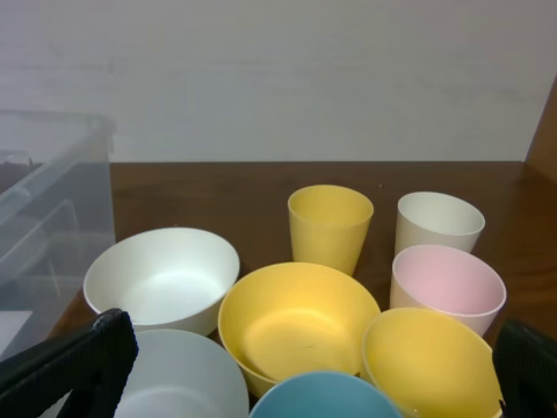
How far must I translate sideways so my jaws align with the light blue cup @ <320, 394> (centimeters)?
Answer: 0.6 cm to the right
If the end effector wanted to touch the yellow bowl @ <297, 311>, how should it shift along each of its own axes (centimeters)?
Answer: 1.1 cm to the left; 15.1 cm down; 19.3 cm forward
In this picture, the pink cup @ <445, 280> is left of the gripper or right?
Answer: right
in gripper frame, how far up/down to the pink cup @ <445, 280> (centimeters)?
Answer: 11.0 cm down
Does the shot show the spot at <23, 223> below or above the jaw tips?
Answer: above
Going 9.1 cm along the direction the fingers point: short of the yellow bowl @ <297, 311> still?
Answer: yes
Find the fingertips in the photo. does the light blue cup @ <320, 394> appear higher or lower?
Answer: lower
